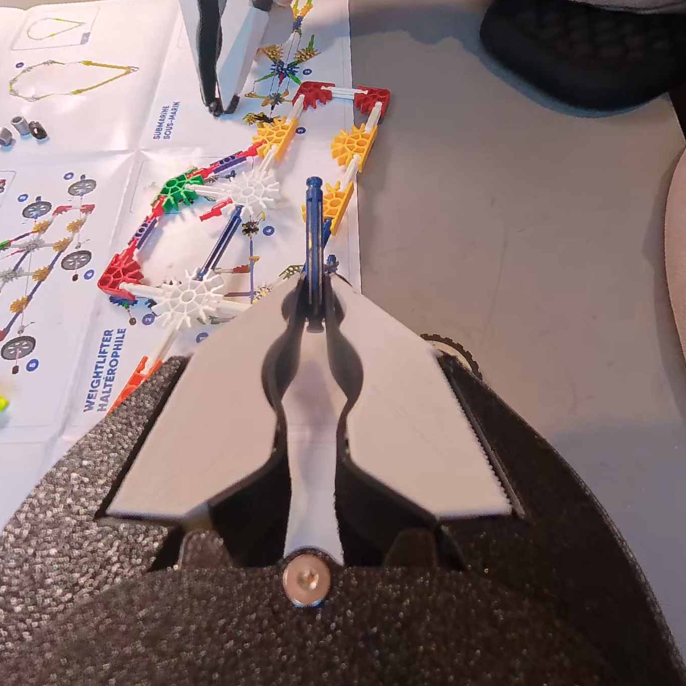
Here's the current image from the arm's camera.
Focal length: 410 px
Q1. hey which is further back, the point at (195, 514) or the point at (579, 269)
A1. the point at (579, 269)

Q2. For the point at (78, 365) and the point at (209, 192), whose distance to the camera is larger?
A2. the point at (209, 192)

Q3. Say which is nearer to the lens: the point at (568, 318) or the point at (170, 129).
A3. the point at (568, 318)

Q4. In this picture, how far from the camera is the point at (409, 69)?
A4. ~28.6 cm

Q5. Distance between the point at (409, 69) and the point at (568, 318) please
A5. ~21.0 cm

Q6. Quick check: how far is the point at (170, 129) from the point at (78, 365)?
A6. ~17.3 cm

